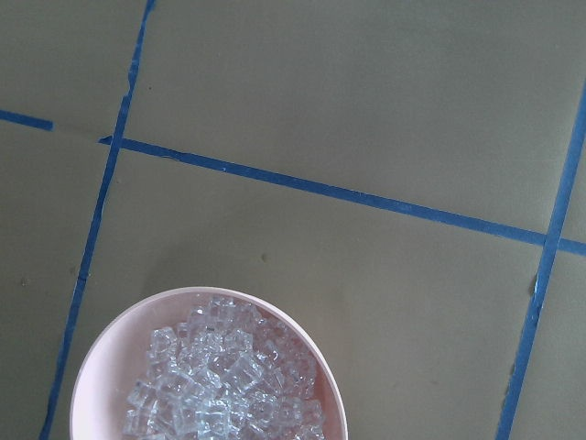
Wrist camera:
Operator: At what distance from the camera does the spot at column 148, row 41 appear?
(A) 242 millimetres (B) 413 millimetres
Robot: B
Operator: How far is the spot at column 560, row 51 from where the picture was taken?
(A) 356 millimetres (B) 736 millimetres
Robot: A
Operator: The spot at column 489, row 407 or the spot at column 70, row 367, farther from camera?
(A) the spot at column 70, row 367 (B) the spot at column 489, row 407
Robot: A
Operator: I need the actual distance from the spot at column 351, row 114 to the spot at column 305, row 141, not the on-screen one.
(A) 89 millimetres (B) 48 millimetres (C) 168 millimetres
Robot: B
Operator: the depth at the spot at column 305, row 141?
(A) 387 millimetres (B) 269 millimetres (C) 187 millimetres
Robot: A
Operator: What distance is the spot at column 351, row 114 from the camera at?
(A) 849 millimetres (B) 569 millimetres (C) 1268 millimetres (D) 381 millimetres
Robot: D
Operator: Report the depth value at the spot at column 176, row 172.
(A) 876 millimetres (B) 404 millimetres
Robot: B
